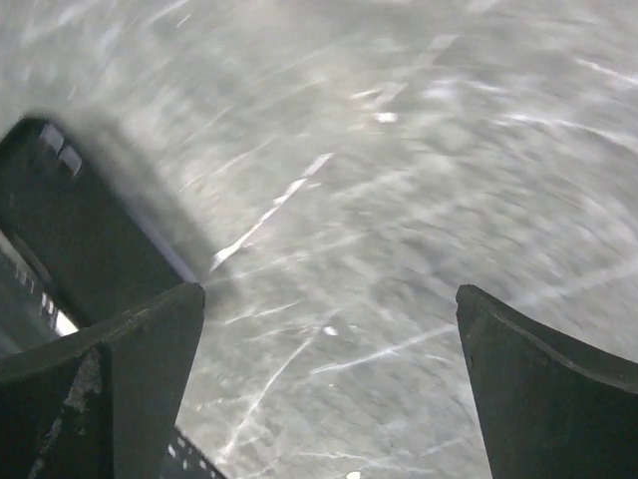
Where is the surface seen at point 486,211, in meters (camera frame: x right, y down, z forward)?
(0.105, -0.018, 0.263)

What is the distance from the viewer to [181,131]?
28.7 centimetres

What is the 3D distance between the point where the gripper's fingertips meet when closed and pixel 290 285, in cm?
14.2

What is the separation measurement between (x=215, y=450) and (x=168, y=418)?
0.710ft

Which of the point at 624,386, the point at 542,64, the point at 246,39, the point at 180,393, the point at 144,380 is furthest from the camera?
the point at 246,39

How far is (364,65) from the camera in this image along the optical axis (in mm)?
264

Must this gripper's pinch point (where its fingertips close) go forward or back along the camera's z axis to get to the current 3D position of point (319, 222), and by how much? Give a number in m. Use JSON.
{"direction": "forward", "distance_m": 0.131}

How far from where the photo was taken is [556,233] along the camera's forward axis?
259 mm

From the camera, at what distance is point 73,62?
29.2 centimetres

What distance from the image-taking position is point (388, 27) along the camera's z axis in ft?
0.848

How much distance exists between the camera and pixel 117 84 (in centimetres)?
29.0

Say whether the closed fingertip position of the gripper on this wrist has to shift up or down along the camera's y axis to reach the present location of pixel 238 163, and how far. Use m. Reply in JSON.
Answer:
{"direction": "up", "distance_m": 0.067}

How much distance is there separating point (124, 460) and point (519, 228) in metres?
0.241

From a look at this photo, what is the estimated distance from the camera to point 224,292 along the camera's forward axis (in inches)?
11.70

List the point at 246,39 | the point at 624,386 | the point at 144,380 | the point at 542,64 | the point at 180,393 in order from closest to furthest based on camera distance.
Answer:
the point at 624,386
the point at 144,380
the point at 180,393
the point at 542,64
the point at 246,39

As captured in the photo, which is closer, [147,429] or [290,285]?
[147,429]

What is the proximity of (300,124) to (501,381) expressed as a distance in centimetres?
21.0

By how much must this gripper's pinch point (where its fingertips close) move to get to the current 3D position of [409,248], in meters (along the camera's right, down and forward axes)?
(0.055, -0.012, 0.125)

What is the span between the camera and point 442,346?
0.915 ft

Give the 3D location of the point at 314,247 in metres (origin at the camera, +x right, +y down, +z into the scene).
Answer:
(-0.002, 0.005, 0.283)

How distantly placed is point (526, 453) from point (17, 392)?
94 millimetres

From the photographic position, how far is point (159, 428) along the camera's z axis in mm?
120

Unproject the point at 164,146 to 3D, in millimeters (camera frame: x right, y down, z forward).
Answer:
(-101, -61, 290)

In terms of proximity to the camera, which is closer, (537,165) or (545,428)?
(545,428)

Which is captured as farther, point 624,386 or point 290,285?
point 290,285

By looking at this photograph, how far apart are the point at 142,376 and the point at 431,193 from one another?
0.205 m

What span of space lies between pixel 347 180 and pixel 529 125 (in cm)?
11.6
